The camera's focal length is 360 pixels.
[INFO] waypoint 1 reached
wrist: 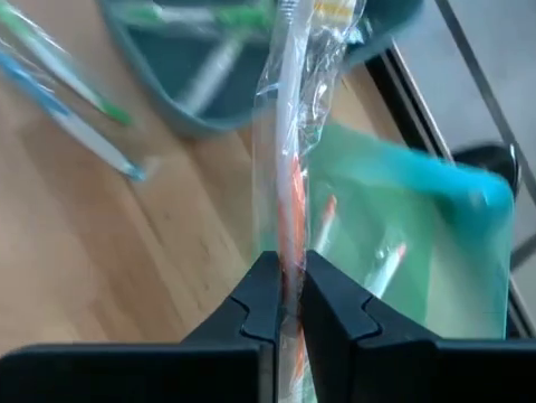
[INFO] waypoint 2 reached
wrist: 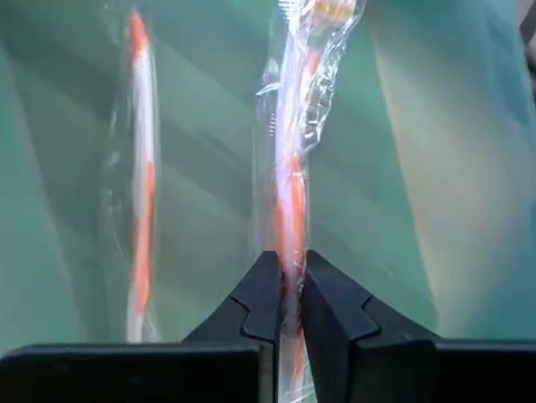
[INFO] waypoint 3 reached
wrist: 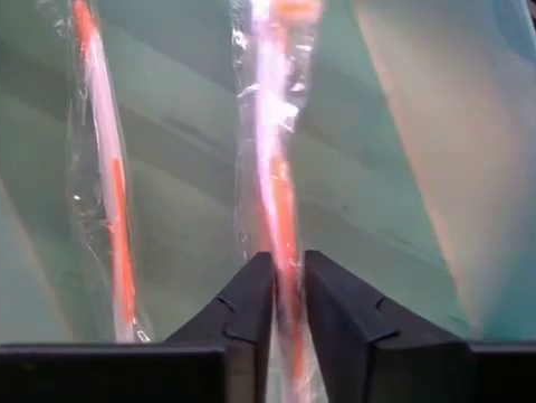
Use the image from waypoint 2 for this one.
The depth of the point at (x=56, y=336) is 5.5 in.
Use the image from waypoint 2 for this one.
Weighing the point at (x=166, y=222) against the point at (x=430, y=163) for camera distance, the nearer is the point at (x=166, y=222).
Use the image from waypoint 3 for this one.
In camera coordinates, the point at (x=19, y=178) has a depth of 5.2 in.
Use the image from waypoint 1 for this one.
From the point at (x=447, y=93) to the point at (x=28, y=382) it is 70.1 in.
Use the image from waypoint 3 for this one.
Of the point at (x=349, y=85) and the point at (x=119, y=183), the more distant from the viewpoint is the point at (x=349, y=85).
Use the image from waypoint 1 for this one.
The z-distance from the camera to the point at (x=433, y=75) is 60.5 in.
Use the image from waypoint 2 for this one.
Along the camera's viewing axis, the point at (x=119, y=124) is 5.8 in out.
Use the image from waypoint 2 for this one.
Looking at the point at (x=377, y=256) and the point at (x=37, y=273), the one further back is the point at (x=377, y=256).
